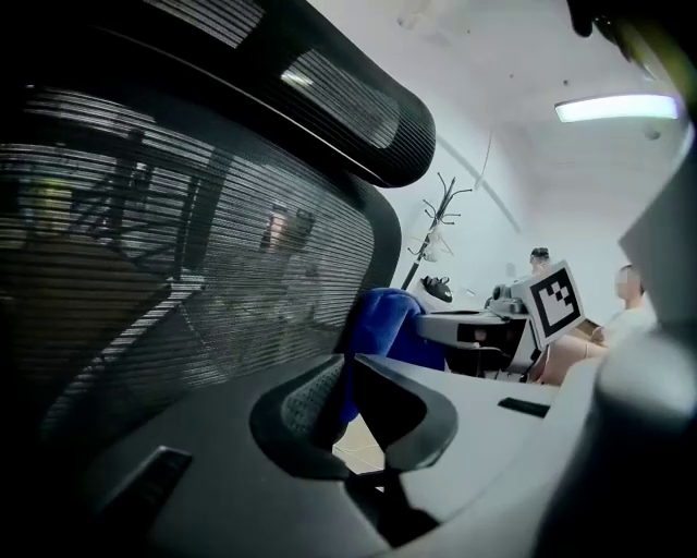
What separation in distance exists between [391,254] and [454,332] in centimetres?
15.1

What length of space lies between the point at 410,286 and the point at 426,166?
1.504 m

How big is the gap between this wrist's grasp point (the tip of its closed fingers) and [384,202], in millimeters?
195

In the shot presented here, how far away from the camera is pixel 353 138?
120mm

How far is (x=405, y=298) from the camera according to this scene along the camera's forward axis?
189 millimetres

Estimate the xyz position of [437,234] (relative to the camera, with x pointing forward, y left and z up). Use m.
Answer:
(1.149, -0.691, 0.313)

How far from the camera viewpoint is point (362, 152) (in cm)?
13.0

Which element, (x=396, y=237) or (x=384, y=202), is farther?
(x=396, y=237)

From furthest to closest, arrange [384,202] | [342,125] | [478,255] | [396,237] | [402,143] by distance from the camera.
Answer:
[478,255] → [396,237] → [384,202] → [402,143] → [342,125]

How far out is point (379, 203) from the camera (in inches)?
8.39

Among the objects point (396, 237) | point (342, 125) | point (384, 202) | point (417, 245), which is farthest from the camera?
point (417, 245)

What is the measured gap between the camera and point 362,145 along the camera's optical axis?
0.415ft

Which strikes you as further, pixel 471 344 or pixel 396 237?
pixel 396 237

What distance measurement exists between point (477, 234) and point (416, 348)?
2045 mm

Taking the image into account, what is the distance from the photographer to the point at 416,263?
4.330ft

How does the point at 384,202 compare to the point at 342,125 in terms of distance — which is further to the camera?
the point at 384,202

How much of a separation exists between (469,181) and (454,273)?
1008 mm

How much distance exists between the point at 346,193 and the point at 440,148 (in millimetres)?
1751

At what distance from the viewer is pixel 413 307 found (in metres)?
0.190

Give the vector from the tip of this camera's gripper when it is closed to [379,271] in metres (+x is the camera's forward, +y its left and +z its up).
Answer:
(0.146, -0.043, 0.059)

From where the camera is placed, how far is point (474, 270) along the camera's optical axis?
1711mm

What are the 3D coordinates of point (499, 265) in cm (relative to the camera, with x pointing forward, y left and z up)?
(179.3, -210.5, 14.2)

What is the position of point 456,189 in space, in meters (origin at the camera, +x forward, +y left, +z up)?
(1.349, -1.094, 0.864)

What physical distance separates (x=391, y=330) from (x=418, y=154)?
0.201 metres

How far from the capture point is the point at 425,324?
173mm
